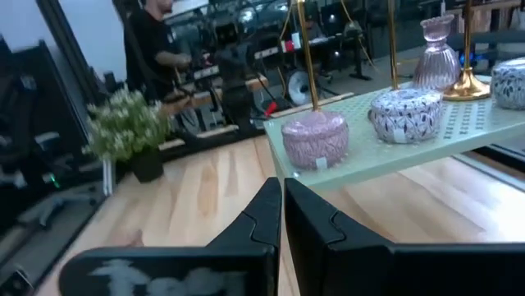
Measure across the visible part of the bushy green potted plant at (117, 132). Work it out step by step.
Actual size ≈ 15.6 cm
Edge pixels: (90, 128), (164, 139)
Size in pixels = √((164 − 90)² + (139 − 128)²) = 75 px
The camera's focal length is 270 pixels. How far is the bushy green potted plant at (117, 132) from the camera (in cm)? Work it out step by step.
Depth = focal length × actual size / size in pixels = 270 × 15.6 / 75 = 56.2 cm
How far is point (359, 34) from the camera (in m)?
3.68
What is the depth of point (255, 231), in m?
0.06
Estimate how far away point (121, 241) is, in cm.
45.5
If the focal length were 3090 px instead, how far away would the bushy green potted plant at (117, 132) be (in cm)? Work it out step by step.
Depth = focal length × actual size / size in pixels = 3090 × 15.6 / 75 = 642.7 cm
